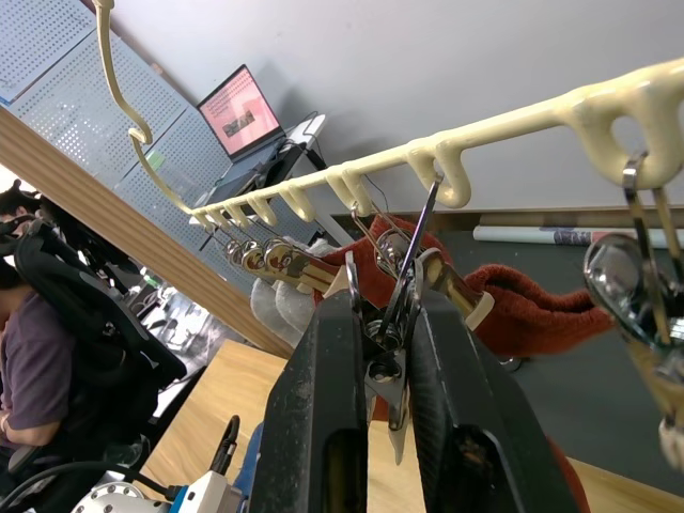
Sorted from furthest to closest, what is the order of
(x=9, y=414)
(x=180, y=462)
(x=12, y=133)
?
(x=9, y=414)
(x=180, y=462)
(x=12, y=133)

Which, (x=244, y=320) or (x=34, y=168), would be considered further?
(x=244, y=320)

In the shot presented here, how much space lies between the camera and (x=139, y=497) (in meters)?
0.305

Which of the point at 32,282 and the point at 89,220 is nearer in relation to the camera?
the point at 89,220

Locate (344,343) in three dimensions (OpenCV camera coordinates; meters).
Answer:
(0.000, 0.016, 0.071)

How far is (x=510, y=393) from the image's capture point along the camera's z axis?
0.065m

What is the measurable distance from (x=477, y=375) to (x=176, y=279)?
0.487 metres

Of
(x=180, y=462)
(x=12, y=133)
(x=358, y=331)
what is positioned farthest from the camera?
(x=180, y=462)

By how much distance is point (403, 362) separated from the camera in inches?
3.43

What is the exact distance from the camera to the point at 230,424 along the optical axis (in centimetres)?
32.7

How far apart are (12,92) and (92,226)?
1.184 metres

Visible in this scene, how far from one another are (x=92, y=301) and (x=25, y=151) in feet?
2.593

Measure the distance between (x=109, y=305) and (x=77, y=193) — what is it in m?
0.783

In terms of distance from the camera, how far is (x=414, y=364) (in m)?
0.077

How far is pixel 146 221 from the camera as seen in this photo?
18.47 inches

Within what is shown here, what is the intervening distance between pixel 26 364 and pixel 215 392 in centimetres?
66.7

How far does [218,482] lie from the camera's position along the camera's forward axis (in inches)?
10.55

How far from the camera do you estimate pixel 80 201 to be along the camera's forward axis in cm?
42.9

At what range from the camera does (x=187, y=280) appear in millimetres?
508

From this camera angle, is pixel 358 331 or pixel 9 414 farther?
pixel 9 414

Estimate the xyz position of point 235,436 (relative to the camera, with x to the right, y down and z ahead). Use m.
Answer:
(-0.082, 0.142, 0.318)

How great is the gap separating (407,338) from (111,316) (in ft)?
3.982

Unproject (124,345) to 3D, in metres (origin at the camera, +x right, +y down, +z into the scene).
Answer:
(-0.606, 0.260, 1.150)
